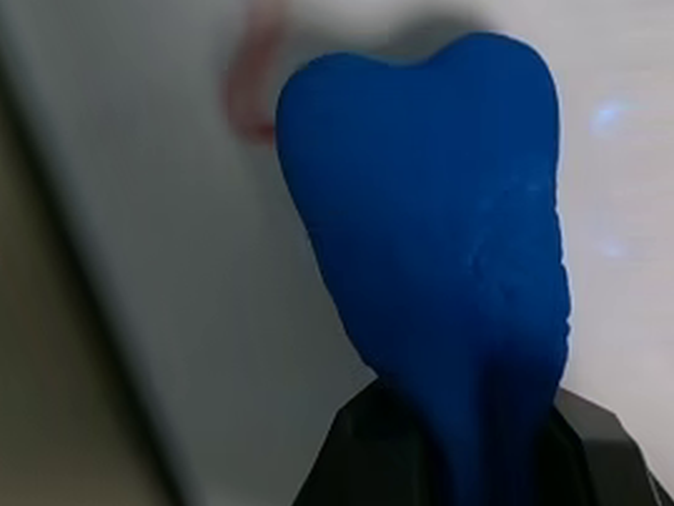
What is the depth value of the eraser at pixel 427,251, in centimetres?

11.8 centimetres

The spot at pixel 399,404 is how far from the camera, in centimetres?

11.4 centimetres

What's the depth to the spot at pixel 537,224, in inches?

4.6 inches

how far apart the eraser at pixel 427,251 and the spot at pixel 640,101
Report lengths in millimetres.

42 millimetres

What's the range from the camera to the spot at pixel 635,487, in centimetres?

10.2 centimetres

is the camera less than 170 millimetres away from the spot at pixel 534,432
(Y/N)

Y

